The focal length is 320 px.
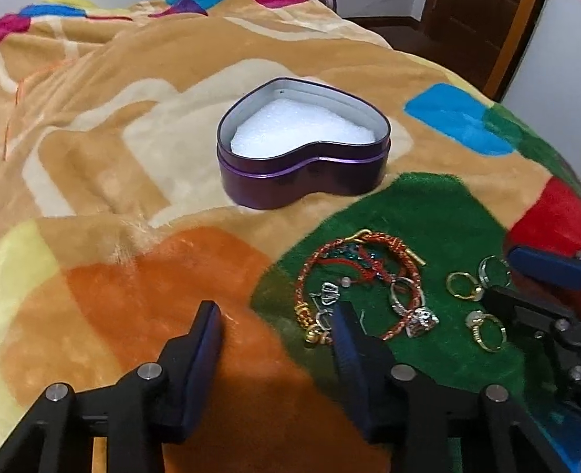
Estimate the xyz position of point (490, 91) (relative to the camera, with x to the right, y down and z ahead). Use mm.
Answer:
(776, -549, 978)

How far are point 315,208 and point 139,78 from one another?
0.628 ft

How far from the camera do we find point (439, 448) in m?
0.051

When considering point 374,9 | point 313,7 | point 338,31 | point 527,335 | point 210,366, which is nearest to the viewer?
point 210,366

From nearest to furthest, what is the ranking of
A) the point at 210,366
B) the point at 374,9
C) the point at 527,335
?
the point at 210,366
the point at 527,335
the point at 374,9

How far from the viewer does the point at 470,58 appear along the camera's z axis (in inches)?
59.68

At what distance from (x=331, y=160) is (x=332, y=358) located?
0.099m

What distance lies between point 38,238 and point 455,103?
333 millimetres

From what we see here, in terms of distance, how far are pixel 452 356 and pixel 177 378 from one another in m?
0.121

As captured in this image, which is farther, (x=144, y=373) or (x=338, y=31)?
(x=338, y=31)

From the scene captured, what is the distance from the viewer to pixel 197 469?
8.2 cm

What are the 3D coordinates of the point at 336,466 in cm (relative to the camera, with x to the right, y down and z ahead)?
(1.8, 8.3, 9.5)

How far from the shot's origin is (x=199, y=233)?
0.155 m

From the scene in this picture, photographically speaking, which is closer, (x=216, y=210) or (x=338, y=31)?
(x=216, y=210)

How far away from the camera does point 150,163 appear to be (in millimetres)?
193

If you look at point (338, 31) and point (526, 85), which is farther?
point (526, 85)

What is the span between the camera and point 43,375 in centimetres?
8.5

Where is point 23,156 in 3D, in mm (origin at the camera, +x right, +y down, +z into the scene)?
(-217, -64, 191)

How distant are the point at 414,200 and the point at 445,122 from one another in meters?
0.109

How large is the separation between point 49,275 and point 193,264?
0.070 metres

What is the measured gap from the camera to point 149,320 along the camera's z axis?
0.119 metres

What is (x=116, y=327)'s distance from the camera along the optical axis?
111 millimetres

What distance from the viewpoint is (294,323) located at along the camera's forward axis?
138 mm
